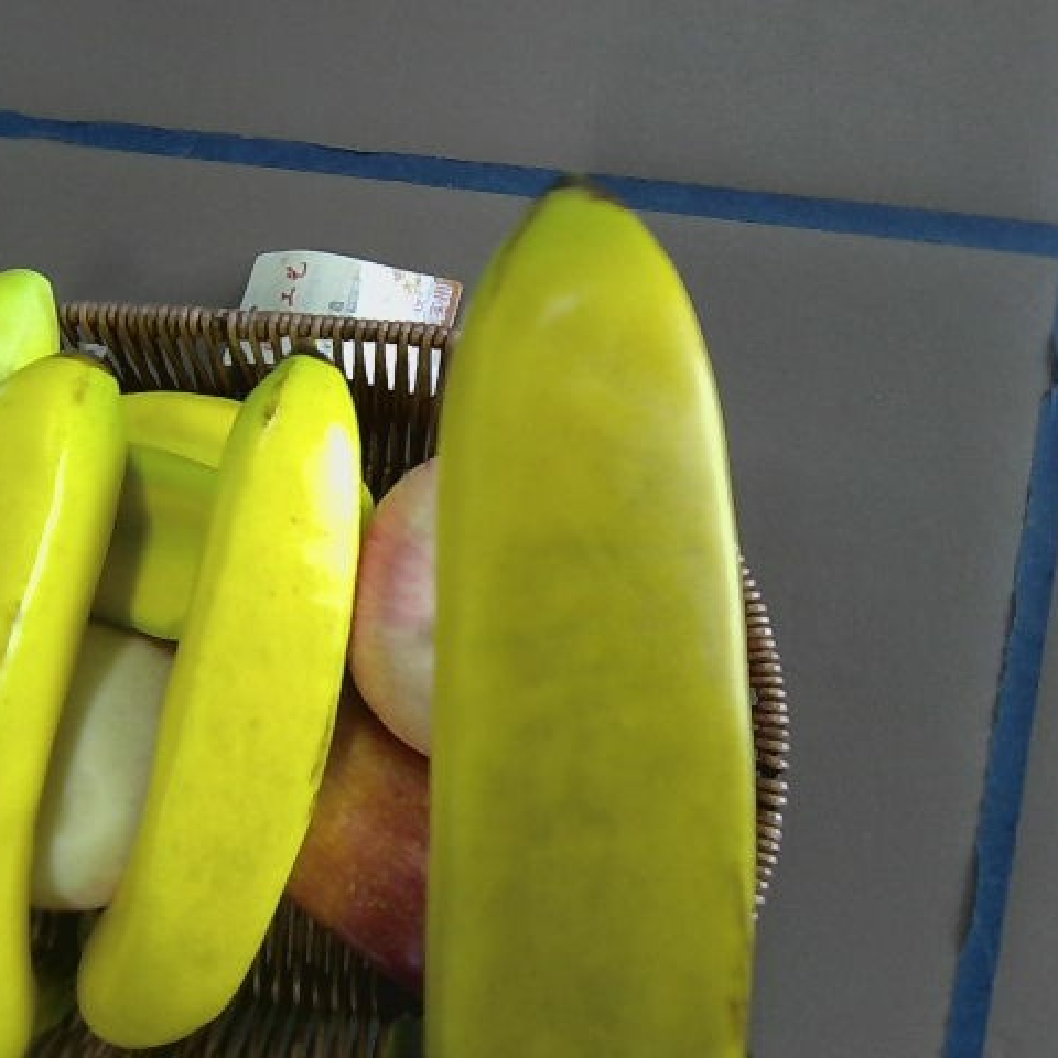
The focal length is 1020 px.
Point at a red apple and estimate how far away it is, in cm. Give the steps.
Position in the image: (393, 618)
Endpoints: (389, 729), (397, 480)
Span in pixels = √((397 - 389)² + (729 - 480)²) = 249 px
Physical span ≈ 6.1 cm
Depth = focal length × physical span / span in pixels = 1020 × 6.1 / 249 = 25.0 cm
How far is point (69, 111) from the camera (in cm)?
37.3
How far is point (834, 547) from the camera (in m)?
0.309
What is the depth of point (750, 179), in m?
0.328
